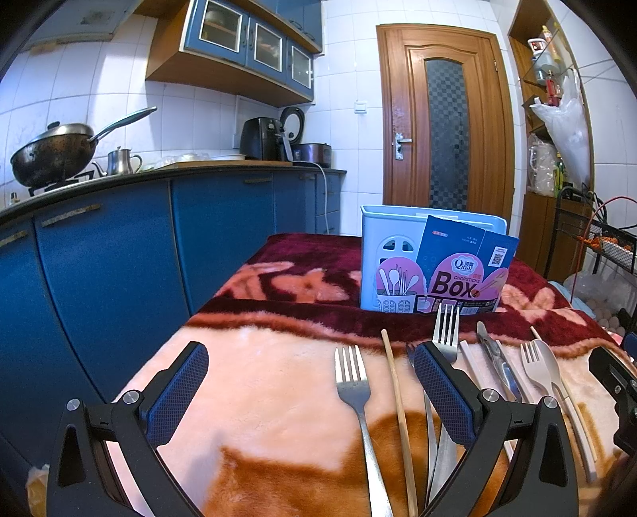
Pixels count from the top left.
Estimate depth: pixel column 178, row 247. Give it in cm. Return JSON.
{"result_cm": 60.3}

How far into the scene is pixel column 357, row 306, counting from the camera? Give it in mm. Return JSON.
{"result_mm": 294}

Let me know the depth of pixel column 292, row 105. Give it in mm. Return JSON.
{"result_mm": 1495}

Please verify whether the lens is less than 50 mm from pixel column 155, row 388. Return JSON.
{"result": false}

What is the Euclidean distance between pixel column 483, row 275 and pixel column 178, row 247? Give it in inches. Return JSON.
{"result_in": 26.6}

